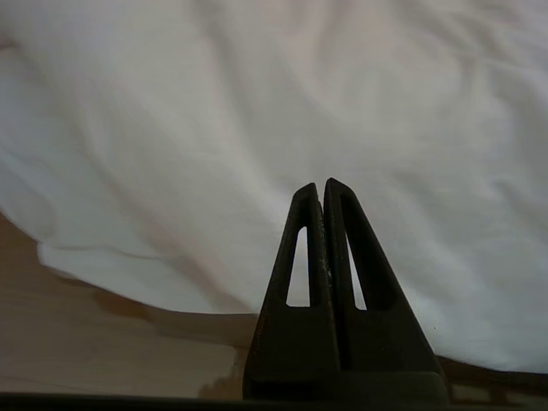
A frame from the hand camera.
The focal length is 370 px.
**Question:** Distance of the duvet near (323, 103) from the lens? Answer in a sentence.
**Answer:** From the viewpoint of this photo, the duvet near (323, 103) is 30.2 centimetres away.

**Question:** Tell me the distance from the camera to point (422, 153). Answer in a sentence.
**Answer:** From the lens, point (422, 153) is about 29.5 centimetres away.

**Question:** which is deeper point (23, 156) or point (484, 120)
Answer in a sentence.
**Answer:** When point (23, 156) and point (484, 120) are compared by camera distance, the farther is point (23, 156).

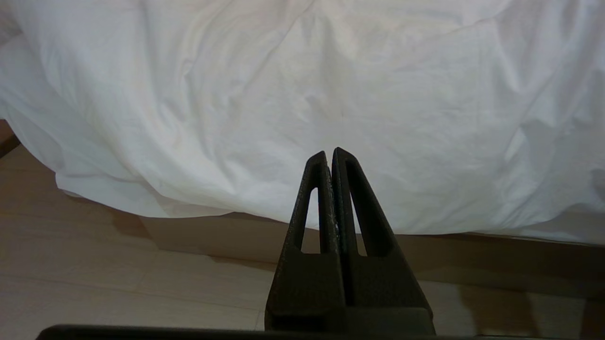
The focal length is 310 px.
**Question:** Distance of point (50, 280) from the lens? Answer in a sentence.
**Answer:** From the viewpoint of this photo, point (50, 280) is 80.5 centimetres away.

**Question:** Tell me the distance from the camera to the pale wood floor near (118, 283). Answer in a sentence.
**Answer:** From the lens, the pale wood floor near (118, 283) is about 78.9 centimetres away.

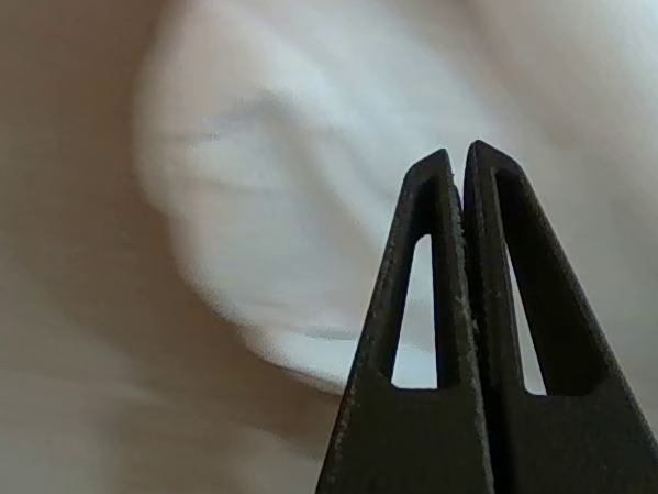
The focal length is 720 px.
**Question:** Distance of point (324, 146) from the lens? Answer in a sentence.
**Answer:** From the viewpoint of this photo, point (324, 146) is 44.4 centimetres away.

**Question:** Tell me the distance from the camera to the duvet near (263, 160). Answer in a sentence.
**Answer:** From the lens, the duvet near (263, 160) is about 46.7 centimetres away.

